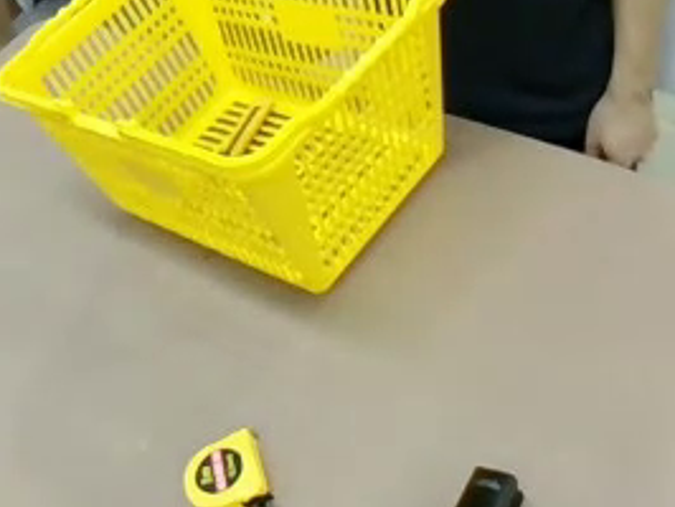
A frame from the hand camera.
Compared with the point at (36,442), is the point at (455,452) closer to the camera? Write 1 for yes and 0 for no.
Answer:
1
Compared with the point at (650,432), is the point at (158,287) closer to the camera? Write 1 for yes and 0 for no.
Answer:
0
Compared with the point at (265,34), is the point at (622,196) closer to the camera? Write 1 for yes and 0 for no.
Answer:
1
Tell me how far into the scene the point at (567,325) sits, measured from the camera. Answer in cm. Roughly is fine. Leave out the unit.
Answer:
68
